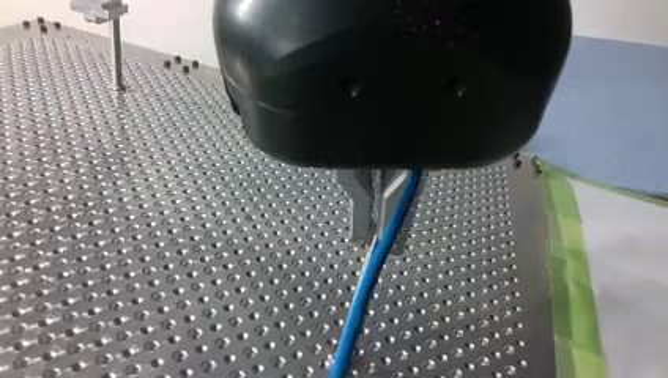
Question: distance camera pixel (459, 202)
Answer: 54.9 cm

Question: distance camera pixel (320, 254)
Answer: 42.5 cm

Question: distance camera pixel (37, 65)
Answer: 63.4 cm

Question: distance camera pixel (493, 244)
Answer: 49.0 cm

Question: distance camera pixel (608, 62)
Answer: 96.8 cm

